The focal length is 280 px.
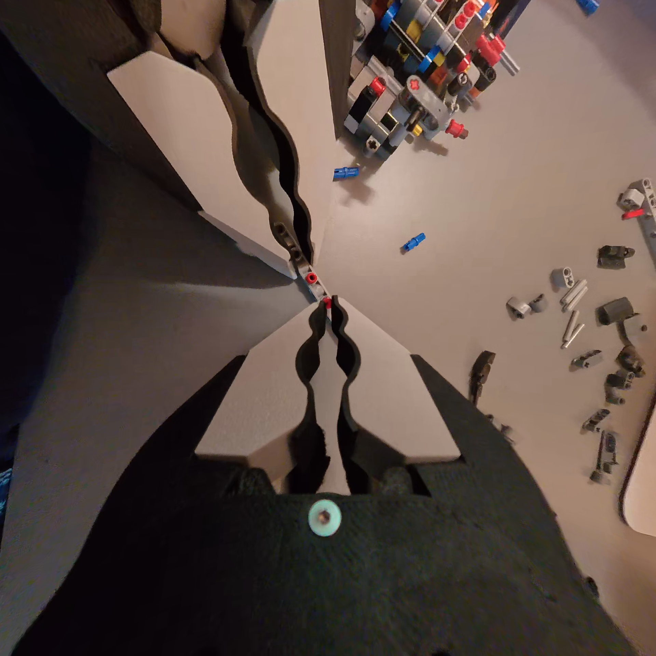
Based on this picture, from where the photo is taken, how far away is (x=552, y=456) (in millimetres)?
214

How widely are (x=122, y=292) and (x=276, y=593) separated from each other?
157 millimetres

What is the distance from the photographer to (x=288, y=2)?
0.259 feet

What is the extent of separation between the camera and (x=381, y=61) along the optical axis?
16.1 cm

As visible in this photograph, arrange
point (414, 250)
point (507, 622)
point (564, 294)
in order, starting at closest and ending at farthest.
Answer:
point (507, 622) < point (414, 250) < point (564, 294)

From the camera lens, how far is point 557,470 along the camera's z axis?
215 mm

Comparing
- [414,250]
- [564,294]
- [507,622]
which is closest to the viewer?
[507,622]

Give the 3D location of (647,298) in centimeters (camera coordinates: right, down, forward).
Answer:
(26.0, -2.4, 22.3)

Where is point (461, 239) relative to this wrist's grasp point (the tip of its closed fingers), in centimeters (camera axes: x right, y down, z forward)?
(8.9, -4.5, 3.3)

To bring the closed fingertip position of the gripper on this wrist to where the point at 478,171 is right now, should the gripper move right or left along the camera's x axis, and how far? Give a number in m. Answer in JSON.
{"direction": "right", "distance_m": 0.100}

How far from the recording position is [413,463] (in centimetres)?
6.3

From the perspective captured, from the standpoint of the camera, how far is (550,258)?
201mm

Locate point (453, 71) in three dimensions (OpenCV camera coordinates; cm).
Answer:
(7.4, -15.1, 16.2)

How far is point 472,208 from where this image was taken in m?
0.186

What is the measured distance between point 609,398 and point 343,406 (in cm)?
26.2

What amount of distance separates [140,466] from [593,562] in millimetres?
353

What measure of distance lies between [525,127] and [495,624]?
260 millimetres

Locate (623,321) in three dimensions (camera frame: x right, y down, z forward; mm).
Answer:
(231, -5, 215)

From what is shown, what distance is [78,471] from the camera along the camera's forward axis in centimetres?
14.6

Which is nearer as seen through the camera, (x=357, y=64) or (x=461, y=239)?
(x=357, y=64)

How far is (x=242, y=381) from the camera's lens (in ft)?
0.273

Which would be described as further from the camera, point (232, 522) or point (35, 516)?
point (35, 516)

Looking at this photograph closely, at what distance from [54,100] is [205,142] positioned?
9.4cm

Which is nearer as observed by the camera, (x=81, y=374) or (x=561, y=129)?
(x=81, y=374)

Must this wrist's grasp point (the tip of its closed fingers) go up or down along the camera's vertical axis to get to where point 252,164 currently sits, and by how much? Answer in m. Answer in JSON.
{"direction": "up", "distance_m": 0.077}

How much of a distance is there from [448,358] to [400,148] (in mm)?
140

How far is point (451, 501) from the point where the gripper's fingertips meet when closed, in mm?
112
